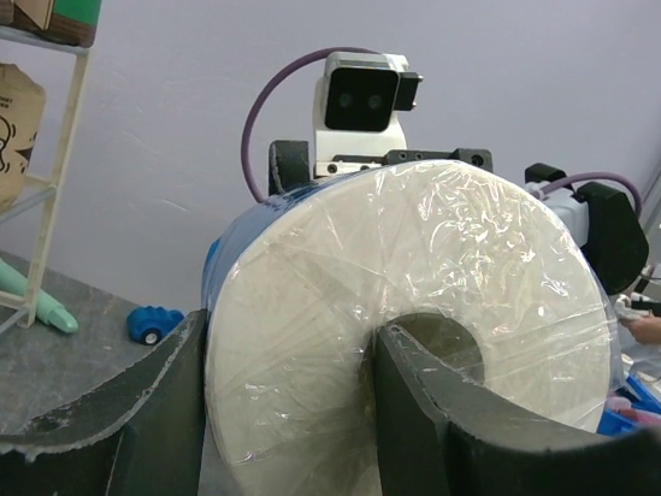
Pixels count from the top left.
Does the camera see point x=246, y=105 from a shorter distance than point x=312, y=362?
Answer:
no
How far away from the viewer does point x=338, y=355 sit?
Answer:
Approximately 4.9 inches.
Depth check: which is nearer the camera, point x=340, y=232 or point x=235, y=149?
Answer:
Point x=340, y=232 is the nearer one.
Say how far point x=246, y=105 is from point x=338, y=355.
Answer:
About 27.3 inches apart.
